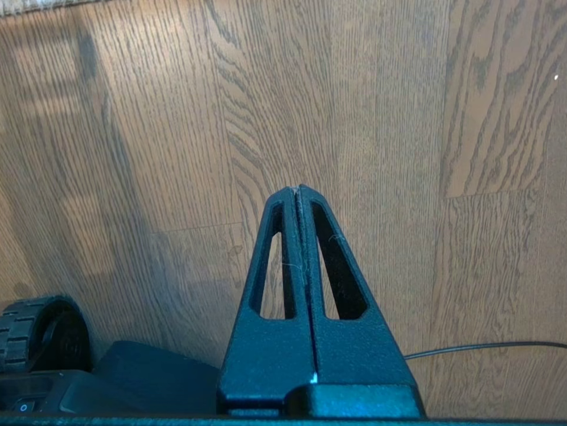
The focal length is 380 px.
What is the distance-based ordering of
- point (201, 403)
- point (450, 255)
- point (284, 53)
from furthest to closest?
1. point (450, 255)
2. point (201, 403)
3. point (284, 53)

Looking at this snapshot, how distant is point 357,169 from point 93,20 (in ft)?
1.105

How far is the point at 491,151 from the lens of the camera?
467 millimetres

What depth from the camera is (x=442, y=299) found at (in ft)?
1.792

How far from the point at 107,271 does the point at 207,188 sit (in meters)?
0.194

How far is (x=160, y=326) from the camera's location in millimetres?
560

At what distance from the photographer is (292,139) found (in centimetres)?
45.3

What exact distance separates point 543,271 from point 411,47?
362 millimetres

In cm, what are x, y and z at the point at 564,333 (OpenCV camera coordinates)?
(42.0, 18.0, 58.8)

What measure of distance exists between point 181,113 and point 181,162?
5.8 centimetres

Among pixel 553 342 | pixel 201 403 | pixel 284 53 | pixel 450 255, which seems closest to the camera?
pixel 284 53

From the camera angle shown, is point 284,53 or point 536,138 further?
point 536,138

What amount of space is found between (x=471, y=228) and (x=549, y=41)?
0.738 feet

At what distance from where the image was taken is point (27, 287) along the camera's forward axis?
0.525 metres

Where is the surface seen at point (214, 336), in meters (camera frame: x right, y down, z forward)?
(-0.105, 0.187, 0.569)

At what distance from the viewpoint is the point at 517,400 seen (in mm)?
635

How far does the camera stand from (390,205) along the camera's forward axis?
1.600 feet

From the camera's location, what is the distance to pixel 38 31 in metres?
0.395

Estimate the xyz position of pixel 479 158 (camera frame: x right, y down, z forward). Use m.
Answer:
(0.234, -0.065, 0.469)

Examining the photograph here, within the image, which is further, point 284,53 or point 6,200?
point 6,200

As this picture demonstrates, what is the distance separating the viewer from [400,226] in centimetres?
50.0

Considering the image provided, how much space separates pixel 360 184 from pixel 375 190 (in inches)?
0.81
